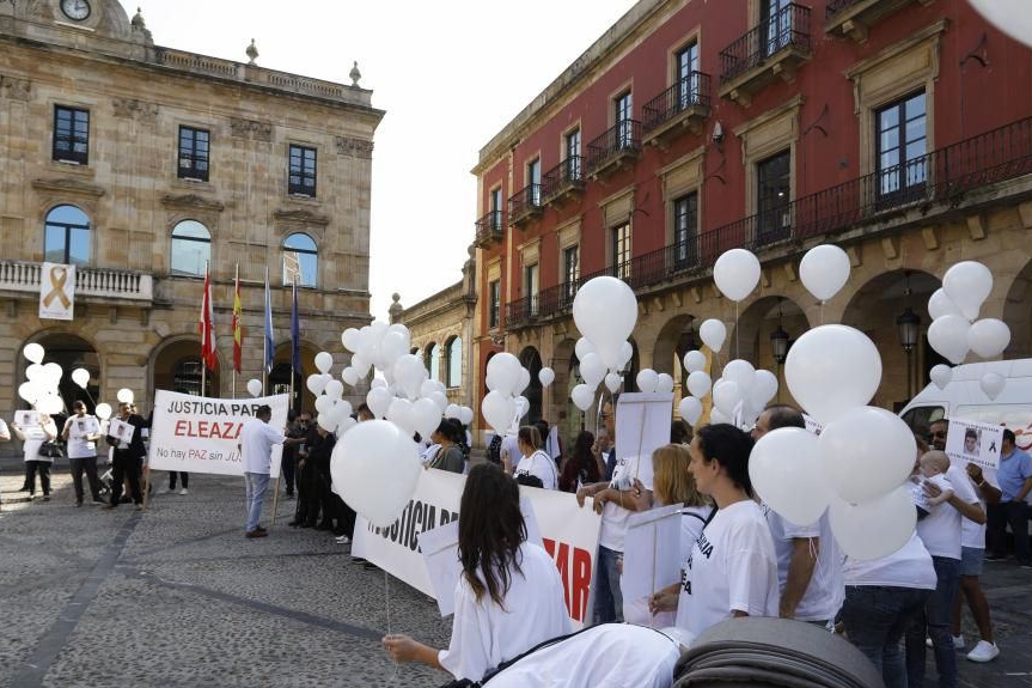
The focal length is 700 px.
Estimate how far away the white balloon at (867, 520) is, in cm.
289.8
